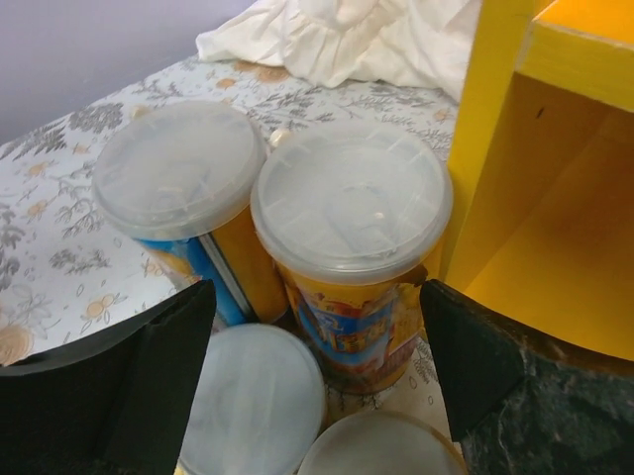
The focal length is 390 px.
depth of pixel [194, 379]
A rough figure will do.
5 inches
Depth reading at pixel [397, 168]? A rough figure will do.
5 inches
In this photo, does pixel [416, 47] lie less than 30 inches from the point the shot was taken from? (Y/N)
Y
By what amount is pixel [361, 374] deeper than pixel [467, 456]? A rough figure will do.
3 inches
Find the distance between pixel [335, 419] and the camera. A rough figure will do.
9 inches
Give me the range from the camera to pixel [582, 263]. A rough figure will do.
10 inches
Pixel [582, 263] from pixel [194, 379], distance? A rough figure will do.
10 inches
